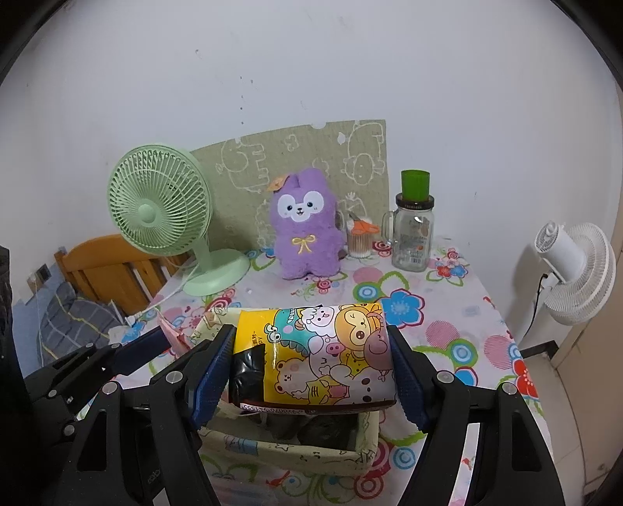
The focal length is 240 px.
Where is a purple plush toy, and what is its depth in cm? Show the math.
Pixel: (308, 243)
Edge pixels: (275, 231), (335, 219)
Size in the image = sqrt((335 - 275)**2 + (231 - 219)**2) = 61 px
Real size ~ 11.6 cm
Distance = focal length * real size / size in the image = 240 * 11.6 / 61 = 45.6 cm
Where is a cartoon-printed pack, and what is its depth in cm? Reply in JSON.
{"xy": [323, 359], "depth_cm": 9.5}
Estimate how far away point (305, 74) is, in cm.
37.0
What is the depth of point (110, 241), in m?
0.605
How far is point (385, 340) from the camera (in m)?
0.096
